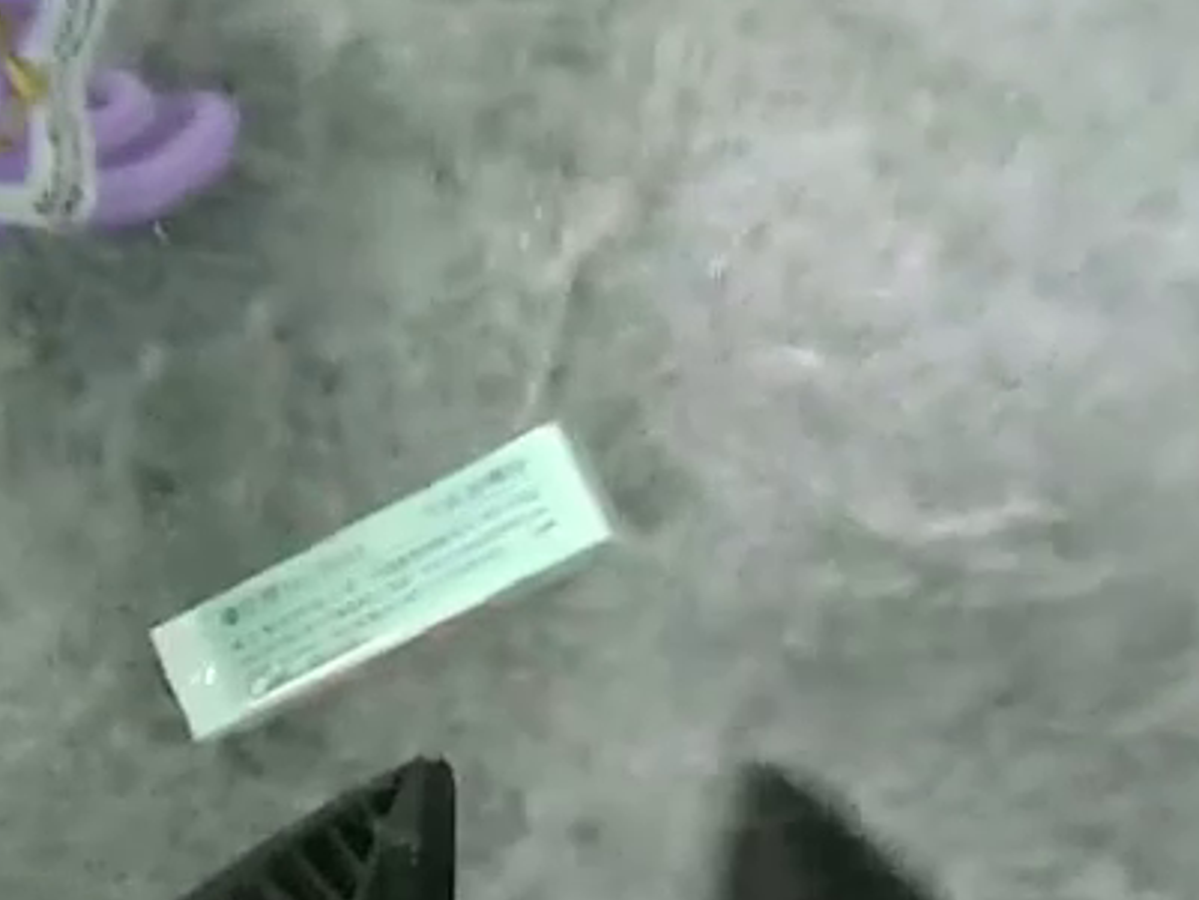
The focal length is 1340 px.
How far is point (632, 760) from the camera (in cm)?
17.5
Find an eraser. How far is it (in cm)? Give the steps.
Position in the image: (375, 614)
Opposite edges: (172, 689), (589, 480)
Apparent size = √((589 - 172)² + (689 - 480)²) = 466 px
True size ≈ 6.4 cm
Distance from the camera = focal length × true size / apparent size = 1340 × 6.4 / 466 = 18.4 cm
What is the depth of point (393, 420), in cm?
18.1
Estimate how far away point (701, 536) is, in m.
0.173
